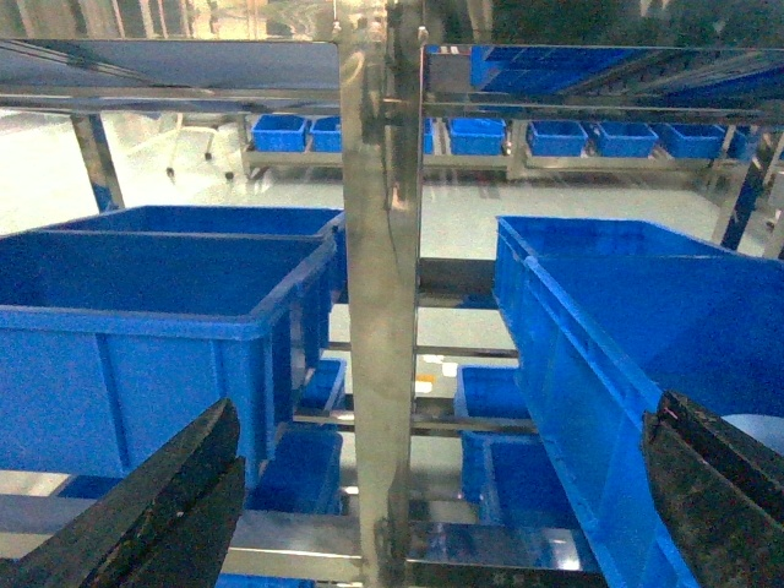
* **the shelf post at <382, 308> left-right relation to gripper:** Left.
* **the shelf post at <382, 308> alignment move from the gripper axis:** Left: 0.7 inches, down: 2.8 inches.
